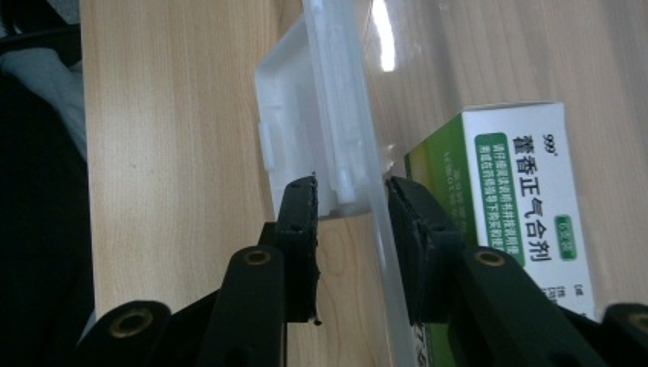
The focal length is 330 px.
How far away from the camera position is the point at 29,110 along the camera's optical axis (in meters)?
0.253

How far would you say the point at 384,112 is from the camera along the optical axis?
0.190 meters

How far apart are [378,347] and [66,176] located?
0.257 m

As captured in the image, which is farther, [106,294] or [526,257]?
[106,294]

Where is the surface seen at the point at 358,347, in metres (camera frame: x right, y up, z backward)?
(0.019, -0.087, -0.175)

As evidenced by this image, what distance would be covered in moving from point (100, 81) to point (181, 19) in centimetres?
6.0

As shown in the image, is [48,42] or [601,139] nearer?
[601,139]

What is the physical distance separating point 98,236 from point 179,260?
0.155ft

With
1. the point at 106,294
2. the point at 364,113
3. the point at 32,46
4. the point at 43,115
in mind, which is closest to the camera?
the point at 364,113

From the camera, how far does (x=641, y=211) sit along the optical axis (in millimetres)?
182

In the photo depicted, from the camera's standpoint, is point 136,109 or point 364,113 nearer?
point 364,113

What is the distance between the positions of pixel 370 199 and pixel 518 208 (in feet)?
0.137

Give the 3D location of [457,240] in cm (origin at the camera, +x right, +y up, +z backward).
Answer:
(2.9, -1.2, -7.1)

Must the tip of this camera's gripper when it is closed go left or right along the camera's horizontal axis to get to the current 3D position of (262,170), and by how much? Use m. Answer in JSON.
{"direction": "left", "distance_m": 0.043}

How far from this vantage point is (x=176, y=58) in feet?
0.641

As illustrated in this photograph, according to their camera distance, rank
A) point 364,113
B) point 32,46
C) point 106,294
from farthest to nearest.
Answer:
1. point 32,46
2. point 106,294
3. point 364,113

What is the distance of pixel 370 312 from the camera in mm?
177

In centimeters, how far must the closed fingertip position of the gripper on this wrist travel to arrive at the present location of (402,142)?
8.9

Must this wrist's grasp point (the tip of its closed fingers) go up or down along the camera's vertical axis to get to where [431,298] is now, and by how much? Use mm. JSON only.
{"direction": "down", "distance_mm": 20}

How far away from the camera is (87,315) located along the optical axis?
0.265 meters

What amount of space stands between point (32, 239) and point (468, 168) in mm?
291

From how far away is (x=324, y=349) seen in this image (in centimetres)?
17.5

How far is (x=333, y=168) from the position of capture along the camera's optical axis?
80 mm

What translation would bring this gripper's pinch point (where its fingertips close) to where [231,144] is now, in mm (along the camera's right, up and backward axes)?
(-61, 29, -77)

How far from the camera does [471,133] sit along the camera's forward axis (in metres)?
0.091

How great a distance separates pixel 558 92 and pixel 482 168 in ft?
0.474

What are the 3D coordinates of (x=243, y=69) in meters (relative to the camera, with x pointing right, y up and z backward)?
(-0.047, 0.067, -0.194)
